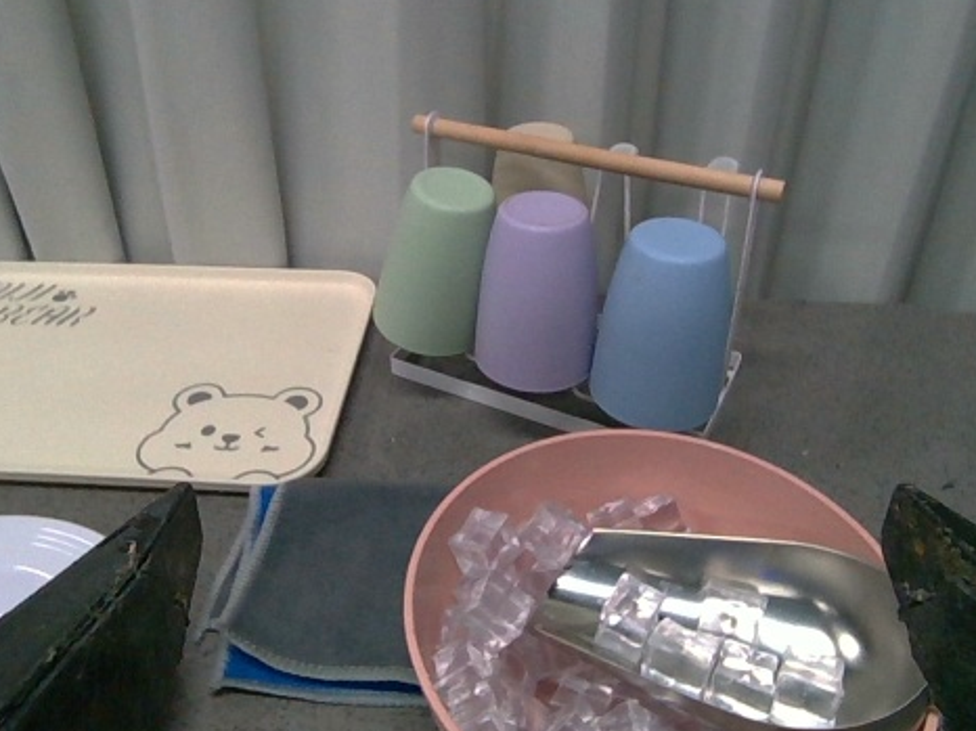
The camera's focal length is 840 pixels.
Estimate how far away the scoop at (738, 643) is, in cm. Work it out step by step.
Real span: about 7.9 cm
Endpoints: (702, 720), (787, 543)
Apparent span = sqrt((787 - 702)^2 + (720 - 543)^2) = 196 px
Distance from the camera = focal length * real span / apparent span = 840 * 7.9 / 196 = 33.9 cm
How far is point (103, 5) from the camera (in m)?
0.637
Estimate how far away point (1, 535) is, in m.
0.440
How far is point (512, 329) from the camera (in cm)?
50.1
